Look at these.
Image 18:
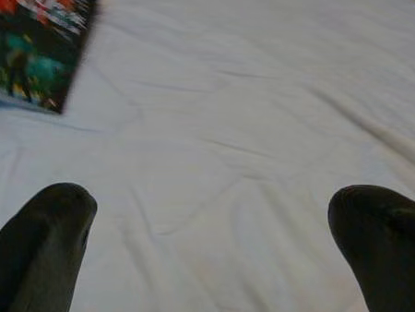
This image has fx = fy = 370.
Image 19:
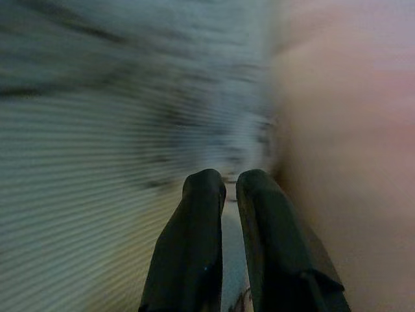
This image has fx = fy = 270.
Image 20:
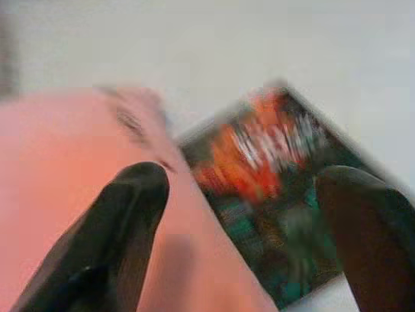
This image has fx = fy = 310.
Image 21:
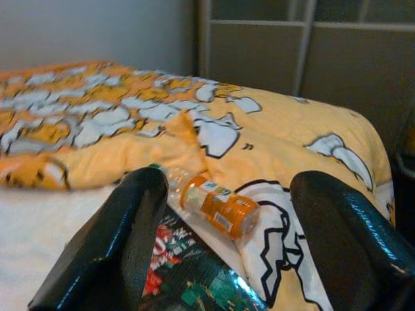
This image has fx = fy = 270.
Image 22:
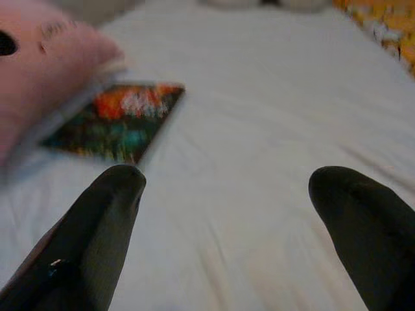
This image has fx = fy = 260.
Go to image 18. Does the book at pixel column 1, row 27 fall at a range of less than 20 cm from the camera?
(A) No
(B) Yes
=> (A)
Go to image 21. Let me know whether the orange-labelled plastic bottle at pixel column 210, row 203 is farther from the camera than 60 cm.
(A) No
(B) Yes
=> (A)
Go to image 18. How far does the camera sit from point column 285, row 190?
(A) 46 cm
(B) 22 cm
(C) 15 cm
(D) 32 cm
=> (D)
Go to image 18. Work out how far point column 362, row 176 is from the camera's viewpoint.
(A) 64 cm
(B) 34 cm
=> (B)
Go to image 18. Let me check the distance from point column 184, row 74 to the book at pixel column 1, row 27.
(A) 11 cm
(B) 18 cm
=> (B)
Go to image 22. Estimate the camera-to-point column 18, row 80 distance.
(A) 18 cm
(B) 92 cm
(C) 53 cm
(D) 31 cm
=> (D)
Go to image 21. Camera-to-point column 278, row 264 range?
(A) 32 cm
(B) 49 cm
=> (A)
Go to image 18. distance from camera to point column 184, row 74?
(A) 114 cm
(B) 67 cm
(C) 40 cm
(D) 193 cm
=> (C)
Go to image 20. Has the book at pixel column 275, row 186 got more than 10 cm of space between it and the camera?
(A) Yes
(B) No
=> (A)
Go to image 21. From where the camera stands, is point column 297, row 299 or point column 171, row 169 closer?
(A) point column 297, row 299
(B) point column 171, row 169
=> (A)
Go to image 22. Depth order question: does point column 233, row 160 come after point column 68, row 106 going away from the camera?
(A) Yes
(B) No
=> (B)
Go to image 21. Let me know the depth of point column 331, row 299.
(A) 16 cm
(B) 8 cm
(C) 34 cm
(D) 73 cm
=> (B)
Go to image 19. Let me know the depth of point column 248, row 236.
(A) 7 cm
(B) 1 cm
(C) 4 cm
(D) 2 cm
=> (A)
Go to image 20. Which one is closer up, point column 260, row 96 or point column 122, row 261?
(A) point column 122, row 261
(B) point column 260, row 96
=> (A)
